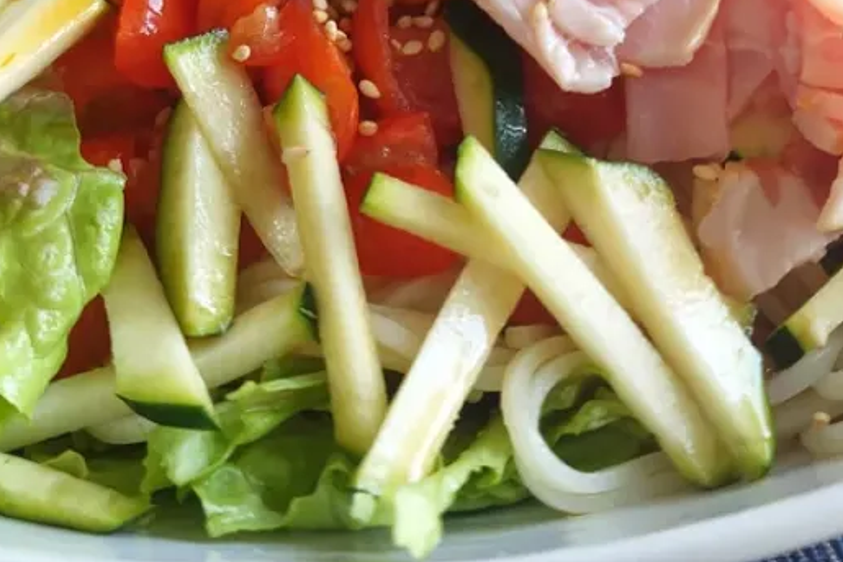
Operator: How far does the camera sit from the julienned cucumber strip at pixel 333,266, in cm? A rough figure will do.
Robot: ~28 cm
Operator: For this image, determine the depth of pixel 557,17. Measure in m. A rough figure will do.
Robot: ~0.29 m
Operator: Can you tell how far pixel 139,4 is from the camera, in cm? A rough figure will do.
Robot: ~31 cm
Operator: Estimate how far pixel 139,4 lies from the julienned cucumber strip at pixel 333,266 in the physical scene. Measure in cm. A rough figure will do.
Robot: ~5 cm
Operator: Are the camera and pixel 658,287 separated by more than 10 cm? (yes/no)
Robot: yes
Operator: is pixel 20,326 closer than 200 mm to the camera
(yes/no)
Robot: no
